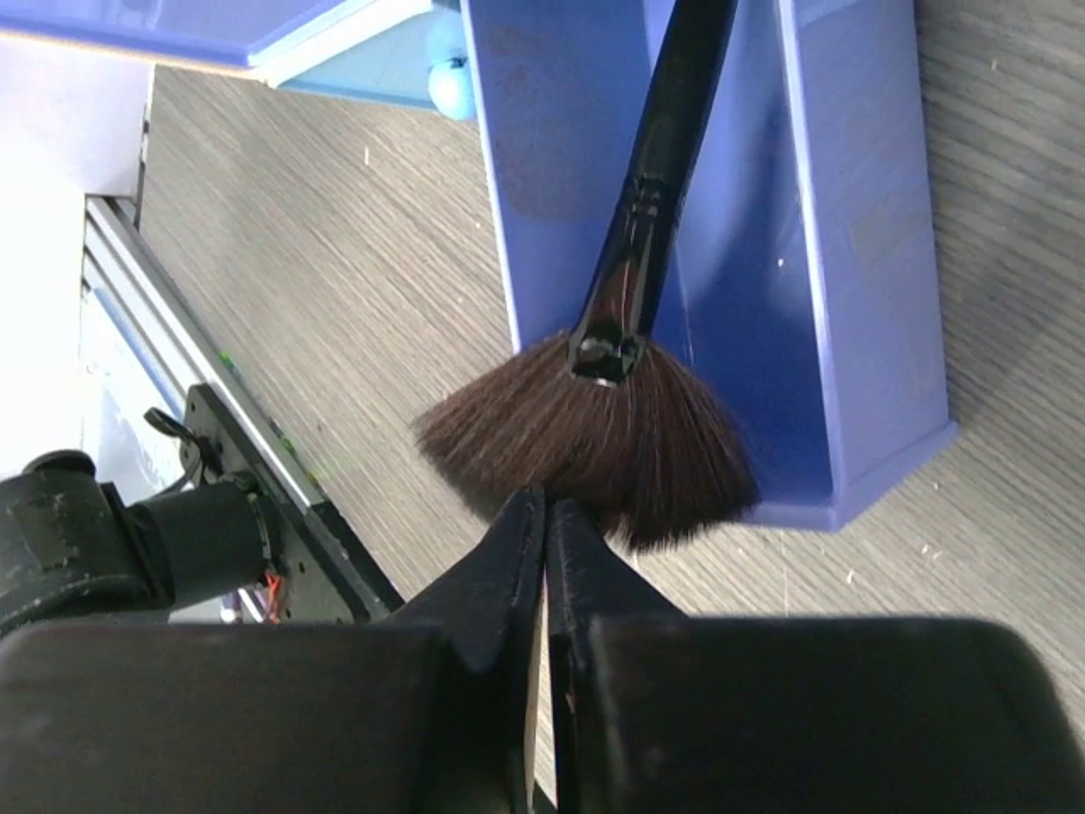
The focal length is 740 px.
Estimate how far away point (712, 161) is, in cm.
20.1
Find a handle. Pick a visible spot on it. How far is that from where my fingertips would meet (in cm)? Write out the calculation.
Where the fingertips would meet: at (542, 505), depth: about 14.9 cm
Handle: at (617, 312), depth: about 14.8 cm
Ahead = object depth - fingertip depth = 14.8 - 14.9 = -0.1 cm
Right of the fingertips: about 1.5 cm
Down from the fingertips: about -3.9 cm
Straight-line distance = sqrt(ahead^2 + right^2 + down^2) = sqrt((-0.1)^2 + 1.5^2 + (-3.9)^2) = 4.2 cm
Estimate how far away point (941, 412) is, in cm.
16.6
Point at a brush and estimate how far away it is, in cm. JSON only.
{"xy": [594, 423], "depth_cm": 14.8}
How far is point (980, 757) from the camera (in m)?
0.030
